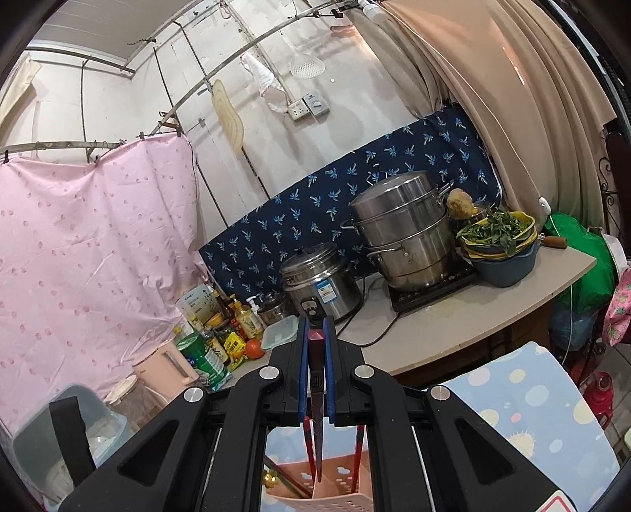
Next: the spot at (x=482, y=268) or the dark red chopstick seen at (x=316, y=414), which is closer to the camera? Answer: The dark red chopstick seen at (x=316, y=414)
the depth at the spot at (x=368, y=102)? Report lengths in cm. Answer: ~94.5 cm
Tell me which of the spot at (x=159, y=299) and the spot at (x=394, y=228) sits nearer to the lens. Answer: The spot at (x=394, y=228)
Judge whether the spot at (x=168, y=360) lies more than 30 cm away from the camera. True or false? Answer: True
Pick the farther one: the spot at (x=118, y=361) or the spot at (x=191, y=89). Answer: The spot at (x=191, y=89)
